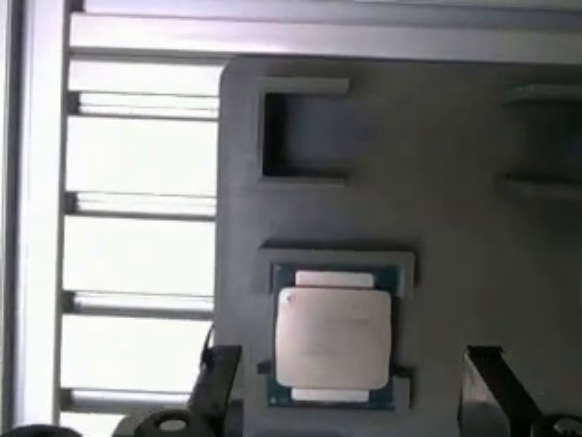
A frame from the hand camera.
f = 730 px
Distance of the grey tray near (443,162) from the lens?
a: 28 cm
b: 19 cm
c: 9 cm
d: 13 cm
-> a: 28 cm
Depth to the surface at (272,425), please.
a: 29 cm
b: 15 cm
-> a: 29 cm
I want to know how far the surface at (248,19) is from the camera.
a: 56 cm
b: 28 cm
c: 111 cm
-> b: 28 cm
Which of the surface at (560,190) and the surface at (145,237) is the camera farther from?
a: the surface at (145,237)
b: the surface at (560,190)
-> a: the surface at (145,237)
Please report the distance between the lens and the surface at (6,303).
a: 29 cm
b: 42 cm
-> a: 29 cm
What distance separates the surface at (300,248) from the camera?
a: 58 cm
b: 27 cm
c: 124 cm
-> b: 27 cm
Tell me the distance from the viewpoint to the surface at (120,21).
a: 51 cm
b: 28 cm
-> b: 28 cm
